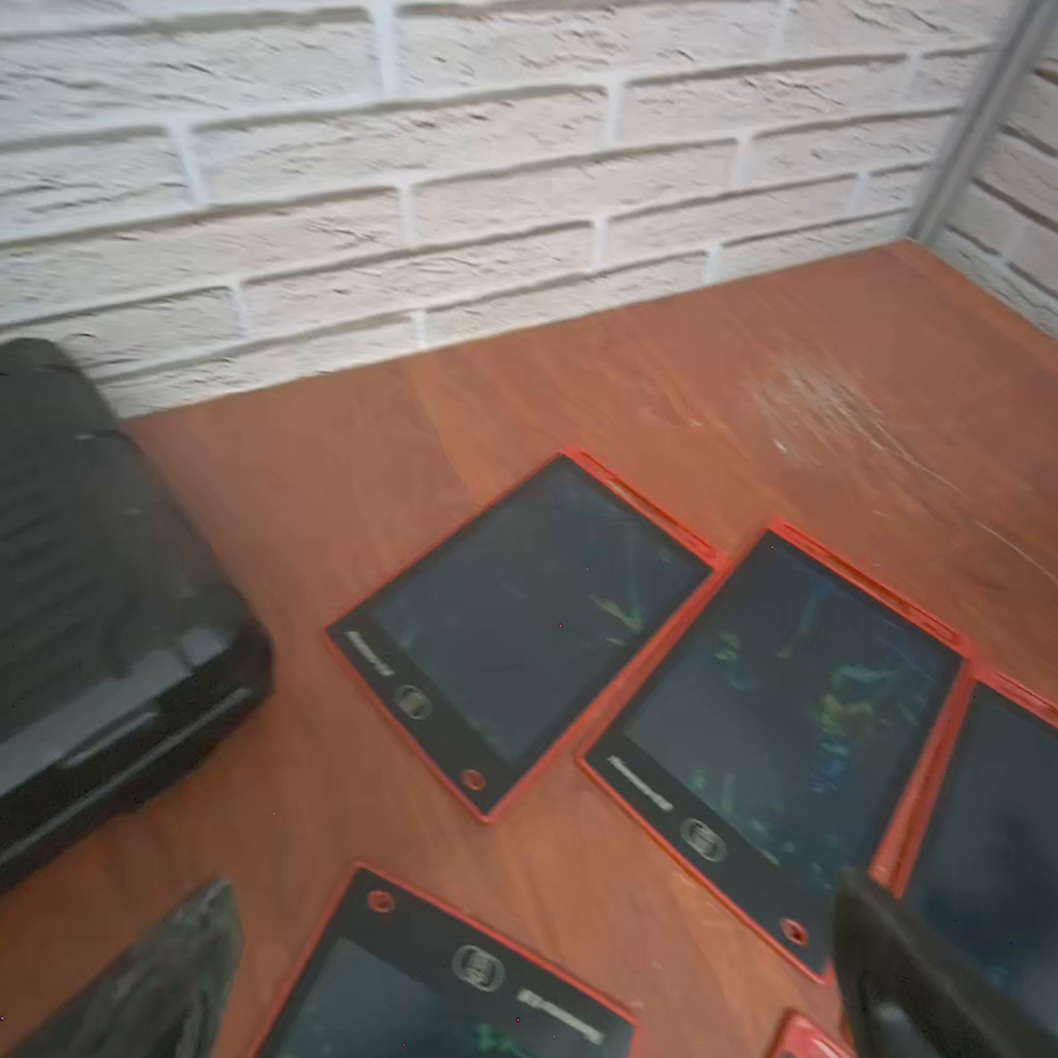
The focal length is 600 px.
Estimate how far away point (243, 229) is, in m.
0.418
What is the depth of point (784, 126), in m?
0.535
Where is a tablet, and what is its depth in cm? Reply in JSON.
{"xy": [484, 647], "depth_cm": 34.7}
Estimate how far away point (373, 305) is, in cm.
49.0
